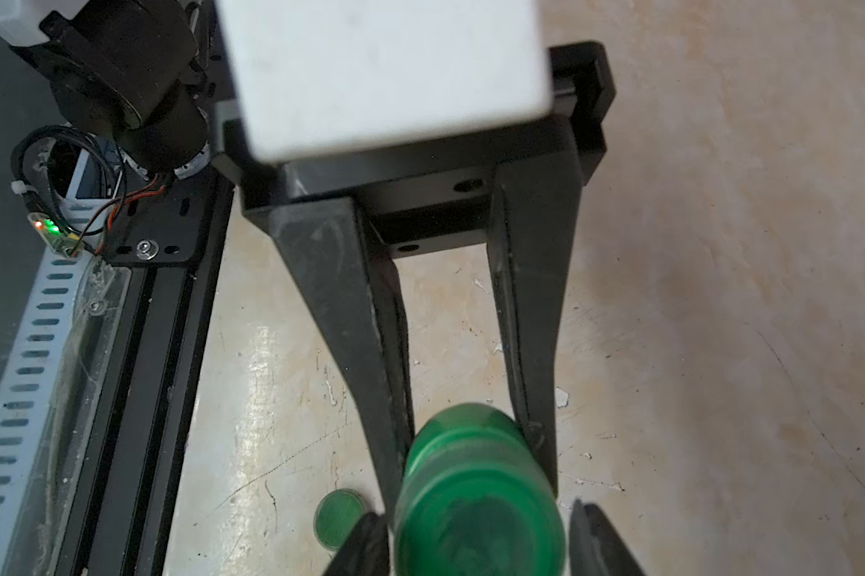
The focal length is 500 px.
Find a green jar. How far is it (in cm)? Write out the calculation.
Pixel: (476, 511)
Opposite edges: (394, 523), (562, 523)
Size in the image = 562 - 394 = 168 px
Actual size ≈ 3.2 cm
Distance from the camera = focal length · actual size / size in the image = 500 · 3.2 / 168 = 9.5 cm
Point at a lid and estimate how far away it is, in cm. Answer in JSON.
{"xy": [342, 507], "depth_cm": 32.4}
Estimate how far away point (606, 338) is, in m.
0.38
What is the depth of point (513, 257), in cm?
11.2
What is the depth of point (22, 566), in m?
0.31
